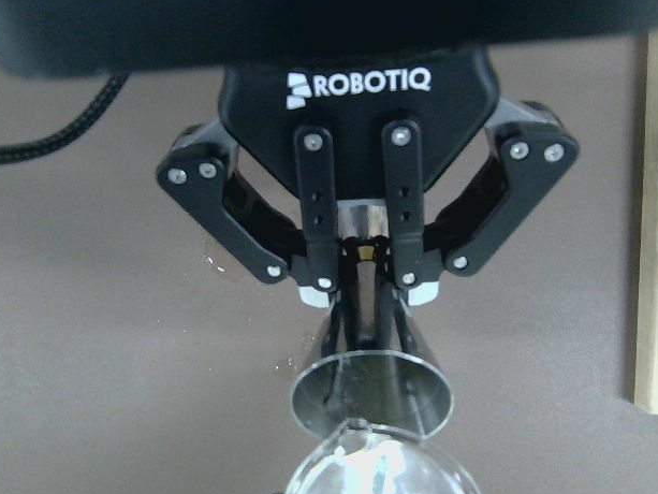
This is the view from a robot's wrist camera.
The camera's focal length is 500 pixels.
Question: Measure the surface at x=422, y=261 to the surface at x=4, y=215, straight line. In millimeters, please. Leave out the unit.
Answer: 295

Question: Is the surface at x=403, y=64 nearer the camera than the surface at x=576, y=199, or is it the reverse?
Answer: surface at x=403, y=64

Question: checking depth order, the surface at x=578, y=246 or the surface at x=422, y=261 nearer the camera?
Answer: surface at x=422, y=261

